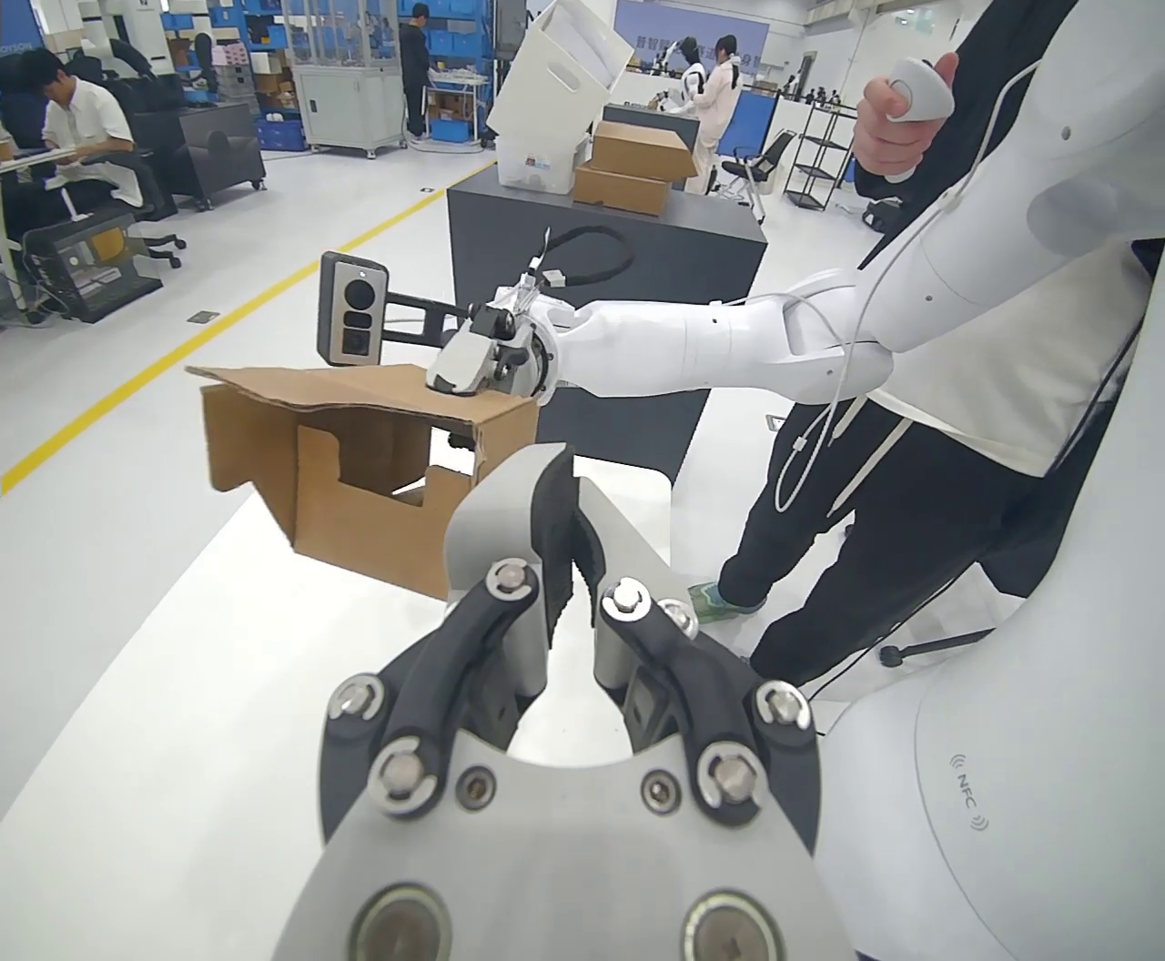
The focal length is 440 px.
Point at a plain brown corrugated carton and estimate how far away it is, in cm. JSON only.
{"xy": [333, 449], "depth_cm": 17.0}
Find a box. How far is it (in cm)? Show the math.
Location: (621, 191)
Opposite edges: (575, 180), (667, 197)
Span in the image = √((667 - 575)² + (197 - 180)²) = 94 px
Physical span ≈ 21.4 cm
Distance = focal length × physical span / span in the image = 440 × 21.4 / 94 = 100.2 cm
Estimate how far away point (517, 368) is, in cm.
27.2
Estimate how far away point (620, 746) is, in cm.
43.8
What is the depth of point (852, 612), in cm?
76.8
